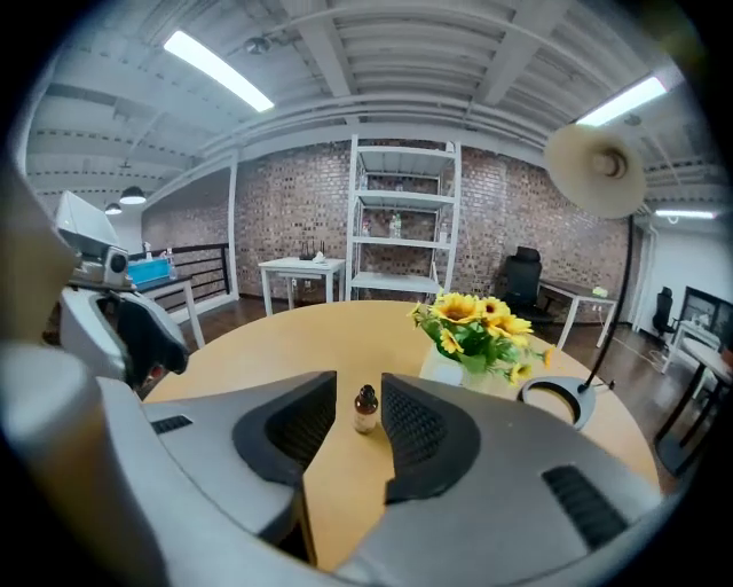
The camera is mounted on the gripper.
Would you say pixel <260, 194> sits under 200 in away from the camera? Yes
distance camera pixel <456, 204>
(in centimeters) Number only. 135.9
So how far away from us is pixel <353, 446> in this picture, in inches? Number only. 7.0
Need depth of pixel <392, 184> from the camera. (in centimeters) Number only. 197.7
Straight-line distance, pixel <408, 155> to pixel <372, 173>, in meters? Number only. 0.645
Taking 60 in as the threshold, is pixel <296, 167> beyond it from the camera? Yes
